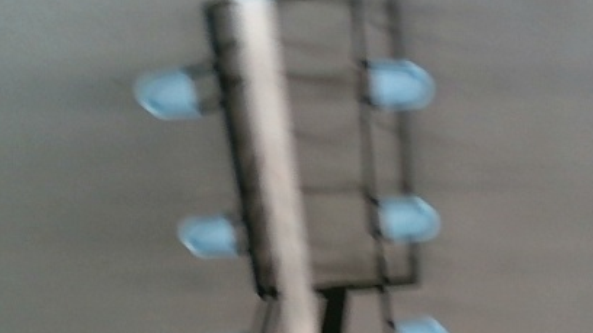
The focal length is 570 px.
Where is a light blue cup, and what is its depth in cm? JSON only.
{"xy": [164, 93], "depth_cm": 25.8}
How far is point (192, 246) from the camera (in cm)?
29.1
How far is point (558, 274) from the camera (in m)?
0.458
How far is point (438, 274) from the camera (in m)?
0.458
